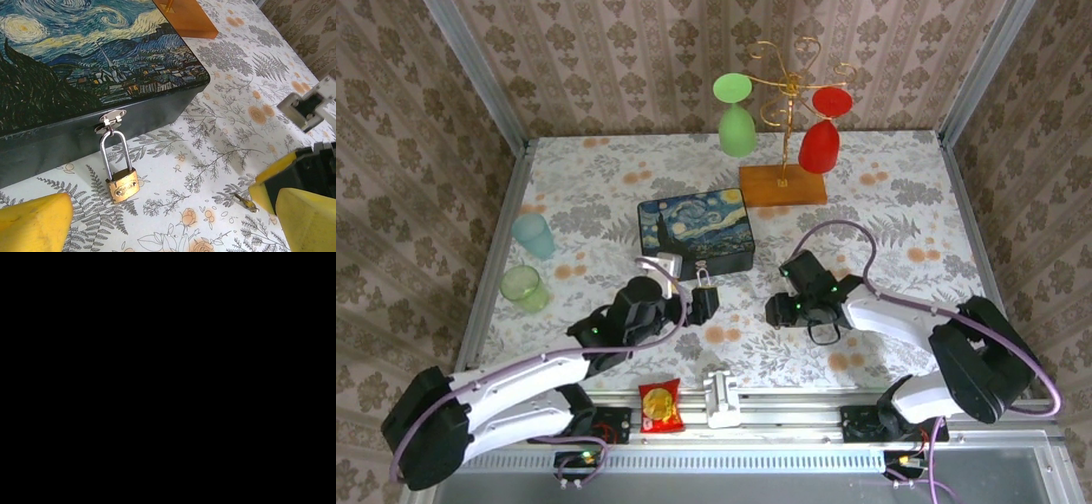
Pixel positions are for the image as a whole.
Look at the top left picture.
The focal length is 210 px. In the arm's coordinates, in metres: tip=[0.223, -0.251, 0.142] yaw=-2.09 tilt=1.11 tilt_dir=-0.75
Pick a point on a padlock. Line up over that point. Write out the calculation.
Padlock: pixel (122, 182)
Going straight down, the gripper lands at: (117, 235)
Offset right in the picture: about -0.006 m (measured in the arm's xy plane; from this camera angle, the point appears right of the landing spot)
Offset up in the picture: about 0.041 m
Picture right, in the arm's axes = (cos(yaw), sin(yaw)) = (cos(-2.09), sin(-2.09)) = (-0.496, -0.868)
Picture up, in the arm's axes = (-sin(yaw), cos(yaw)) = (0.868, -0.496)
Move = offset right * picture right + offset up * picture up = -0.006 * (-0.496, -0.868) + 0.041 * (0.868, -0.496) = (0.039, -0.015) m
New position = tip + move = (0.223, -0.251) + (0.039, -0.015) = (0.262, -0.266) m
Distance to move = sqrt(0.039^2 + (-0.015)^2) = 0.042 m
Already lined up (within 0.02 m)? 0.042 >= 0.02, so no
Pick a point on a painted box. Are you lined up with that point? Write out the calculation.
Painted box: pixel (79, 63)
Going straight down, the gripper lands at: (117, 235)
Offset right in the picture: about -0.065 m
Offset up in the picture: about 0.109 m
Picture right, in the arm's axes = (cos(yaw), sin(yaw)) = (cos(-2.09), sin(-2.09)) = (-0.496, -0.868)
Picture up, in the arm's axes = (-sin(yaw), cos(yaw)) = (0.868, -0.496)
Move = offset right * picture right + offset up * picture up = -0.065 * (-0.496, -0.868) + 0.109 * (0.868, -0.496) = (0.127, 0.002) m
New position = tip + move = (0.223, -0.251) + (0.127, 0.002) = (0.350, -0.249) m
Distance to move = sqrt(0.127^2 + 0.002^2) = 0.127 m
Lined up (within 0.02 m)? 0.127 >= 0.02, so no
